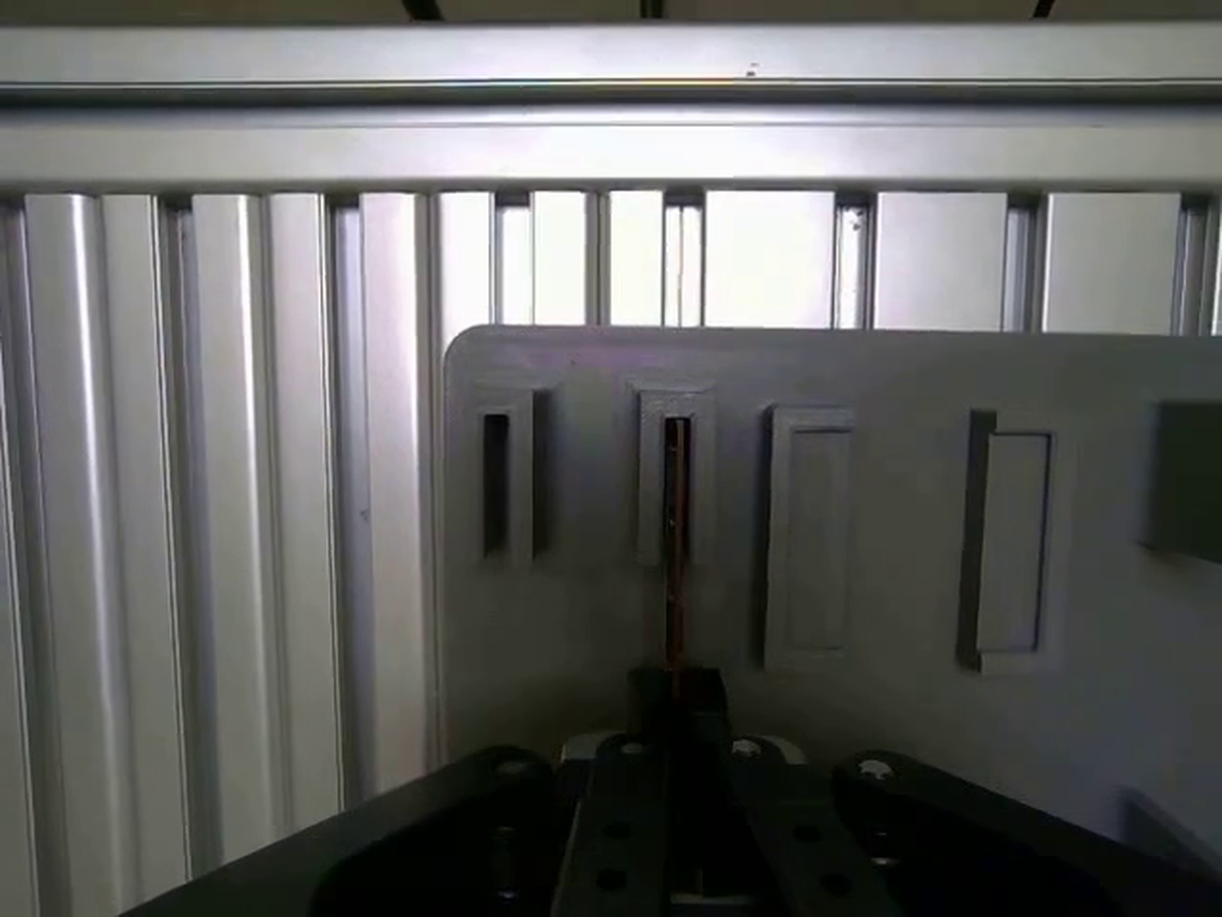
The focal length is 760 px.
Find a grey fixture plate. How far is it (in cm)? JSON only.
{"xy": [927, 581], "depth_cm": 17.1}
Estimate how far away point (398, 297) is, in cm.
17.7
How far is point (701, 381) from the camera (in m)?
0.17
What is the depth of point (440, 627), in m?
0.18
